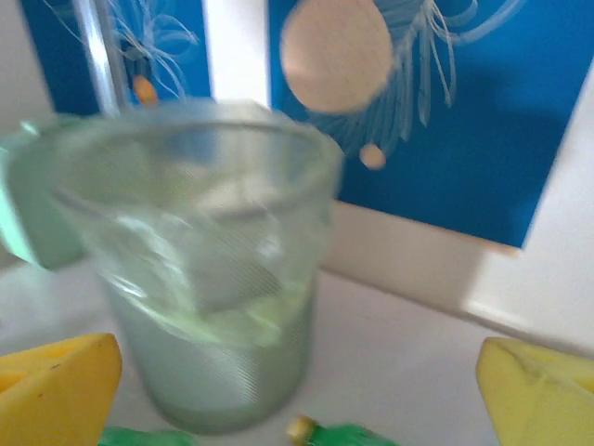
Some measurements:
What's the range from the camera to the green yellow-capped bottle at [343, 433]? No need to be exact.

~35 centimeters.

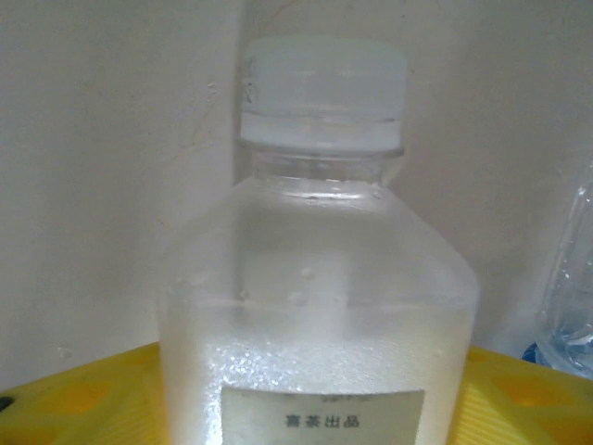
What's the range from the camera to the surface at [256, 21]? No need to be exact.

~9 centimeters.

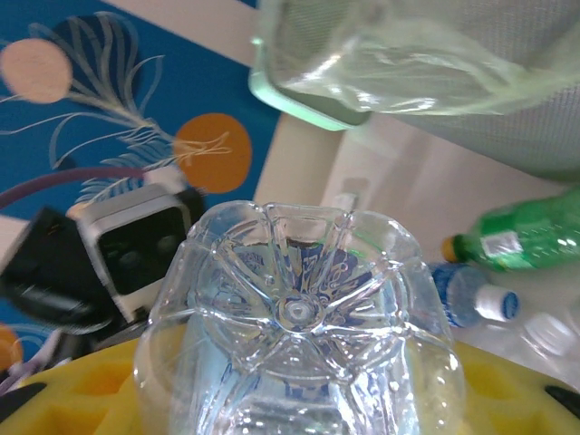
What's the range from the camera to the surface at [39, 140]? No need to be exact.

~61 centimeters.

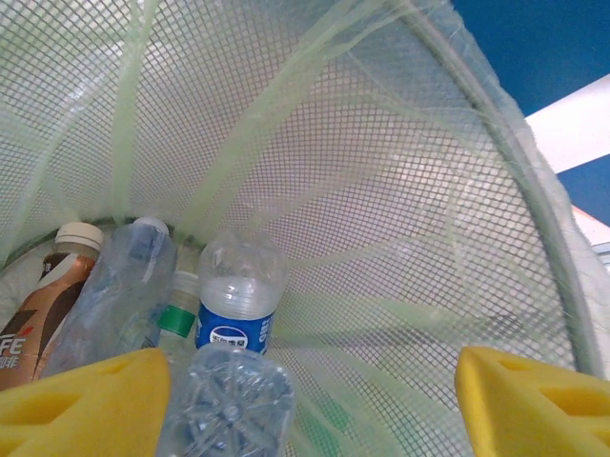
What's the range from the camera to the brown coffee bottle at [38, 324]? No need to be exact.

~24 centimeters.

